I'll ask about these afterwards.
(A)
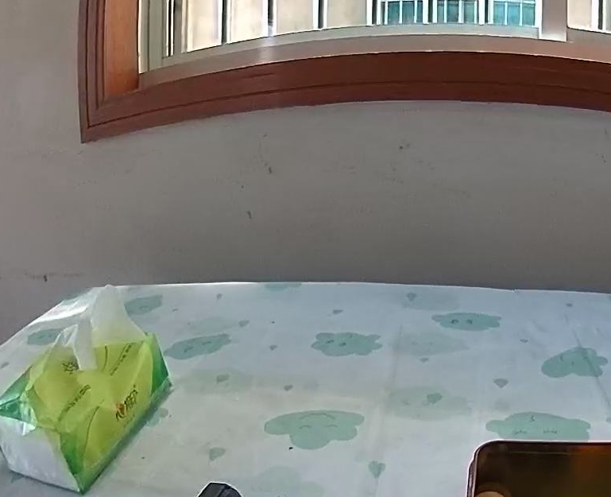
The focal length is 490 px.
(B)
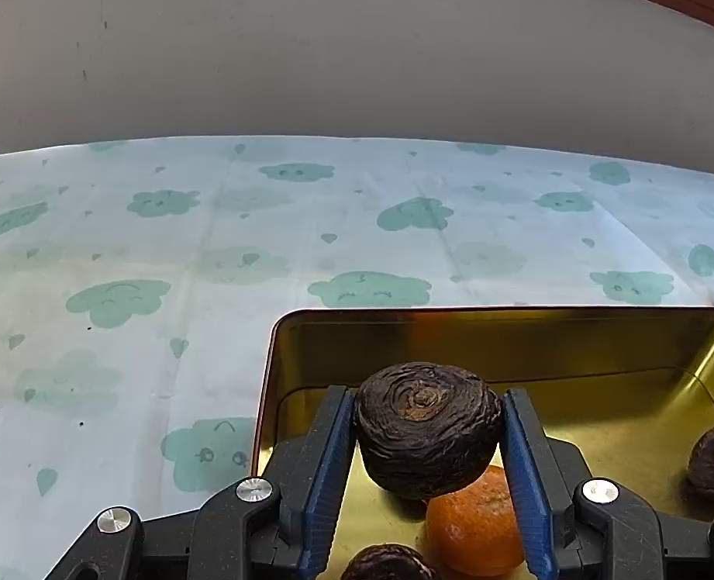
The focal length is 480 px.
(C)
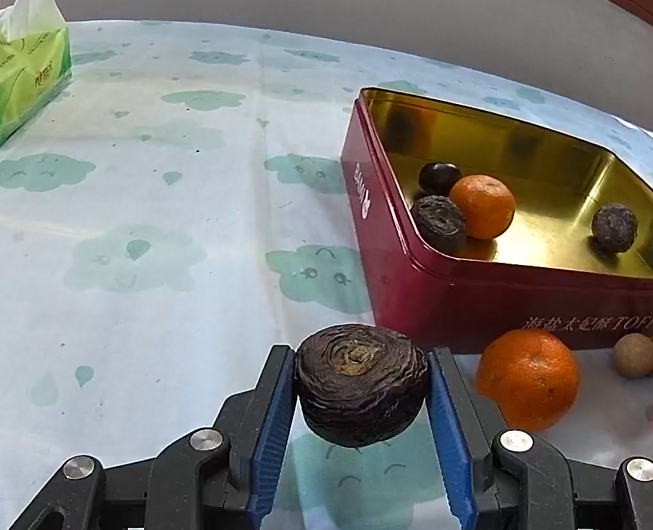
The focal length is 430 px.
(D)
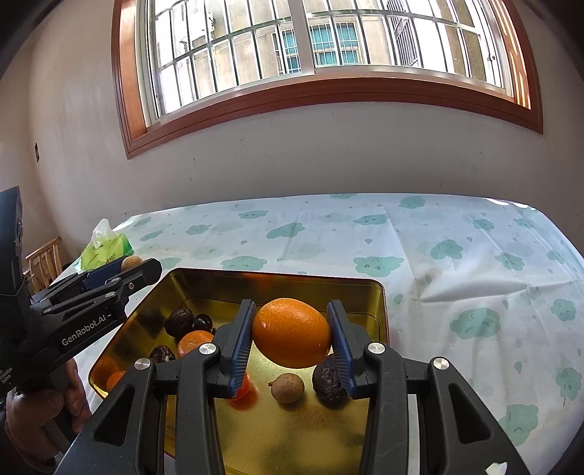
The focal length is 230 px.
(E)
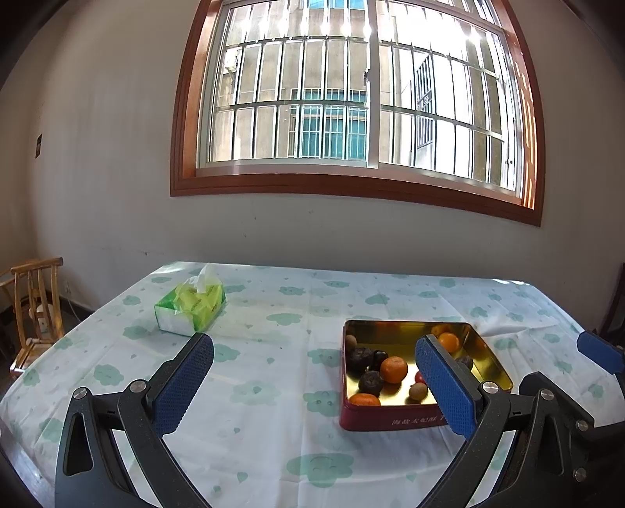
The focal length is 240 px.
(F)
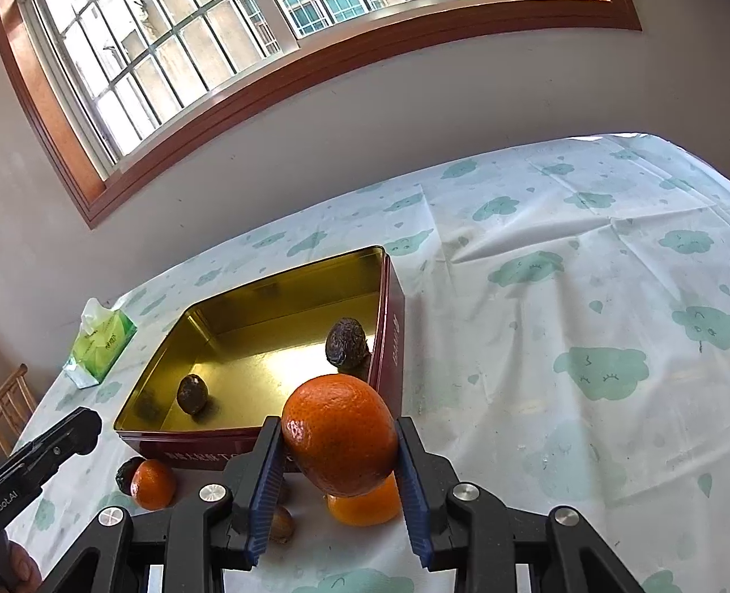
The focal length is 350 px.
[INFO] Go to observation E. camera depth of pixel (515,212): 26.8 in
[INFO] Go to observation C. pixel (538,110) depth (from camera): 20.6 in
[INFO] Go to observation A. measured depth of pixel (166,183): 30.6 in
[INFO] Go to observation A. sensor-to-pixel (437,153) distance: 24.6 in
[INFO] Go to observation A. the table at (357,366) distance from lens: 15.7 in
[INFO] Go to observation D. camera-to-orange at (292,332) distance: 3.7 in
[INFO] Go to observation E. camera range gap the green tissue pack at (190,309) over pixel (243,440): 6.6 in
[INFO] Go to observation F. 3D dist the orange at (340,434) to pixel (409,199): 17.8 in
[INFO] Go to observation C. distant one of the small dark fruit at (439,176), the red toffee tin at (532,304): the small dark fruit
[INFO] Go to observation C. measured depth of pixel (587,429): 6.2 in
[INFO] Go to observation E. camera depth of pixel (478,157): 33.0 in
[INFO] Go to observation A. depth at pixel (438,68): 23.2 in
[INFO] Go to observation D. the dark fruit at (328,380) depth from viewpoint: 5.5 in
